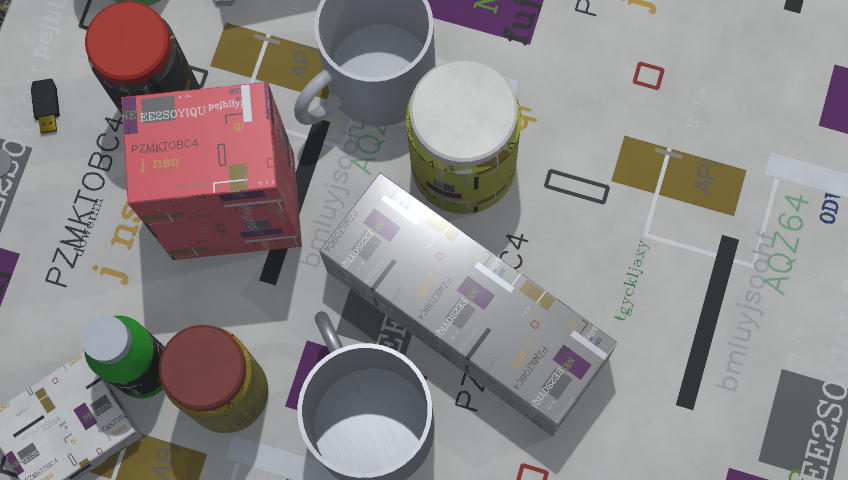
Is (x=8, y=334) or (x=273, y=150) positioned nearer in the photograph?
(x=273, y=150)

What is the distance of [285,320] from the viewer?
1.153 m

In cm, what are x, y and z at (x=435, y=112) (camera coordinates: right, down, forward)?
(0.8, -8.5, 104.9)

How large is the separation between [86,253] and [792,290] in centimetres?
51.9

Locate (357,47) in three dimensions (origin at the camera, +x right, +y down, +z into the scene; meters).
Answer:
(-0.050, -0.146, 1.197)

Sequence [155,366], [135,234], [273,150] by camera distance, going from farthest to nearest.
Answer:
1. [135,234]
2. [155,366]
3. [273,150]

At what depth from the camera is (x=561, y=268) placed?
1.157 metres

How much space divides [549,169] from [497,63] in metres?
0.092

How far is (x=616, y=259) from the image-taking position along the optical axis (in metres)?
1.158

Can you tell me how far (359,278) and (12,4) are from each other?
366mm

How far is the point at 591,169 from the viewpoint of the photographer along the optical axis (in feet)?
3.853

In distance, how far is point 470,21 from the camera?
47.42 inches

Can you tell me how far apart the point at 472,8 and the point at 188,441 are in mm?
389

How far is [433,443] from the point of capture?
1130mm

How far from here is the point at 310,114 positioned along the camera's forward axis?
45.02 inches

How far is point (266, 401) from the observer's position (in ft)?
3.712

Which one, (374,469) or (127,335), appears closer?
(127,335)
